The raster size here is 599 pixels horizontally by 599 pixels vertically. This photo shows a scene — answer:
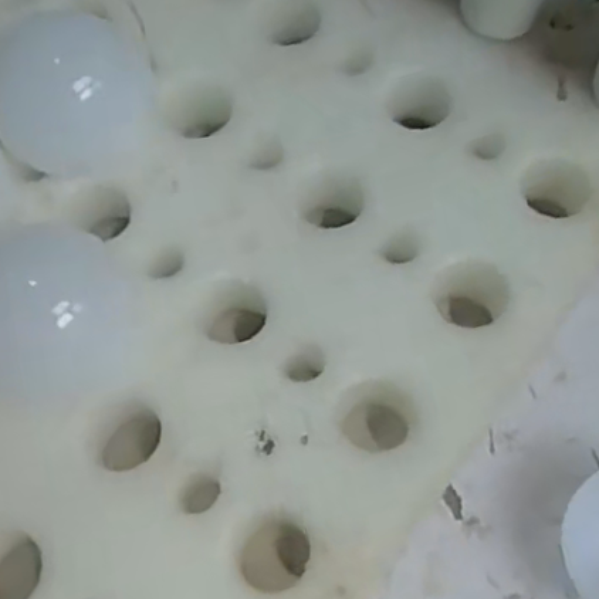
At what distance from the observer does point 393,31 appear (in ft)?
1.323

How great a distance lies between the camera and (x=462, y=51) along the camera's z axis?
39.9cm

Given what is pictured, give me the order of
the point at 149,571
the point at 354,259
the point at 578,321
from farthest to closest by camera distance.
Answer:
the point at 578,321 → the point at 354,259 → the point at 149,571

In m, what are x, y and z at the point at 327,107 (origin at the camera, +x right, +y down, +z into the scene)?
(0.012, -0.081, 0.390)

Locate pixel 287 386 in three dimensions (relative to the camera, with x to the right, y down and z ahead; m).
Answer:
(-0.004, 0.032, 0.338)

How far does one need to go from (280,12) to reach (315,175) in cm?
8.4

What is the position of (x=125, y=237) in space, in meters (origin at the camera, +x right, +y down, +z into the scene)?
(-0.067, -0.024, 0.363)

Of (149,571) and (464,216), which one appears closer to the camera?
(149,571)

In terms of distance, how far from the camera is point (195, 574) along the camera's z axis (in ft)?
1.033

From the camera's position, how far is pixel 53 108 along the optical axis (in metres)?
0.368

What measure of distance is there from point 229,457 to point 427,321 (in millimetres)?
91

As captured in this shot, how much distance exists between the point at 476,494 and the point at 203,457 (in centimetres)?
13.2

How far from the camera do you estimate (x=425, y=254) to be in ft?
1.180

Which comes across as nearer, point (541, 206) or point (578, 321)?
point (541, 206)

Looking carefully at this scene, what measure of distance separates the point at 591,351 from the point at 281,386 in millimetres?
161

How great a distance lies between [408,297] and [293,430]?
7.0 centimetres

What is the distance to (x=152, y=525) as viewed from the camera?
32.2 centimetres

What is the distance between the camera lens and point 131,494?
0.326 meters

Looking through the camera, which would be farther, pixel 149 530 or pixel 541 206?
pixel 541 206

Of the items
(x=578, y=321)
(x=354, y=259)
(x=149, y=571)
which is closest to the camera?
(x=149, y=571)

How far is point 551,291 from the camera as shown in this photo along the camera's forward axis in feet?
1.159

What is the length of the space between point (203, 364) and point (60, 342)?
5.3 centimetres

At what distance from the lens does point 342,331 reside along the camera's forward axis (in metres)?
0.348
